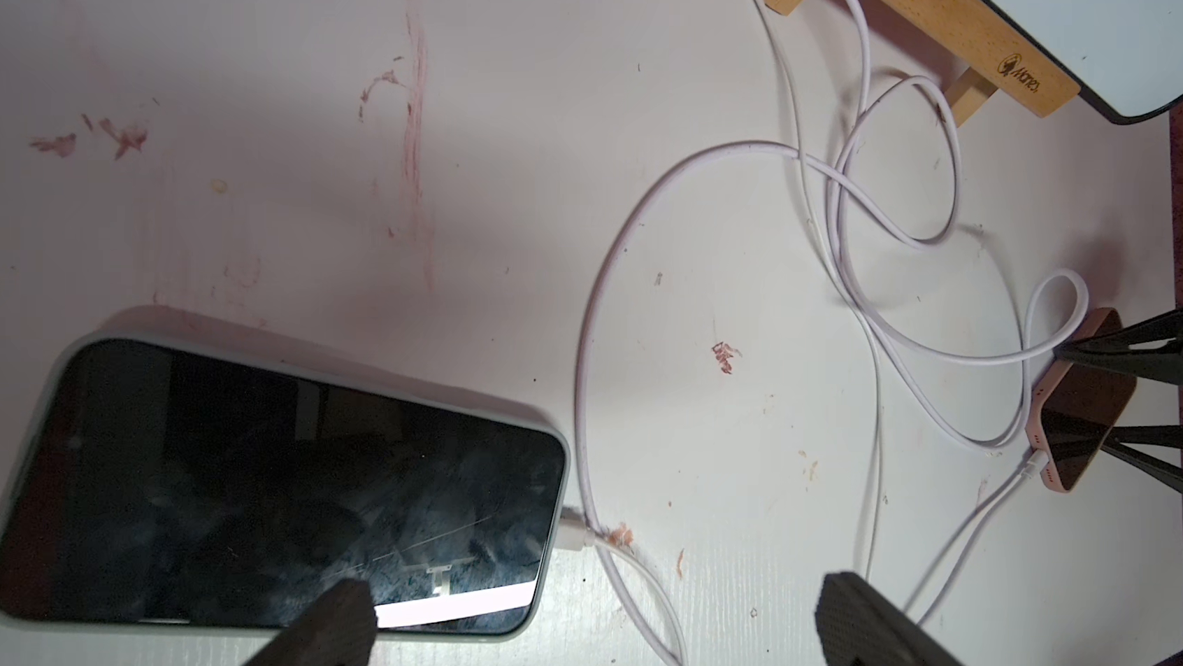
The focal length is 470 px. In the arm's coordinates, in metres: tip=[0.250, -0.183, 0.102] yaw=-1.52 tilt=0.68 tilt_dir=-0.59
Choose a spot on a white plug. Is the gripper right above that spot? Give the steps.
White plug: pixel (575, 538)
Spot straight below the gripper: (497, 492)
Offset right in the picture ≈ 0.032 m
Offset up in the picture ≈ -0.022 m
Picture right, in the arm's axes = (cos(yaw), sin(yaw)) = (cos(-1.52), sin(-1.52)) = (0.051, -0.999)
Picture up, in the arm's axes = (-sin(yaw), cos(yaw)) = (0.999, 0.051)
Move = offset right × picture right + offset up × picture up = 0.032 × (0.051, -0.999) + (-0.022) × (0.999, 0.051) = (-0.020, -0.033) m
Target = tip + move = (0.250, -0.183) + (-0.020, -0.033) = (0.230, -0.216) m
Distance to move = √((-0.020)² + (-0.033)²) = 0.039 m
Lined up (within 0.02 m)? 0.039 ≥ 0.02, so no
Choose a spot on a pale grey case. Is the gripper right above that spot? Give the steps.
Pale grey case: pixel (257, 489)
Spot straight below the gripper: (497, 492)
Offset right in the picture ≈ -0.072 m
Offset up in the picture ≈ 0.010 m
Picture right, in the arm's axes = (cos(yaw), sin(yaw)) = (cos(-1.52), sin(-1.52)) = (0.051, -0.999)
Picture up, in the arm's axes = (-sin(yaw), cos(yaw)) = (0.999, 0.051)
Move = offset right × picture right + offset up × picture up = -0.072 × (0.051, -0.999) + 0.010 × (0.999, 0.051) = (0.006, 0.072) m
Target = tip + move = (0.250, -0.183) + (0.006, 0.072) = (0.256, -0.111) m
Distance to move = √(0.006² + 0.072²) = 0.072 m
Lined up (within 0.02 m)? 0.072 ≥ 0.02, so no
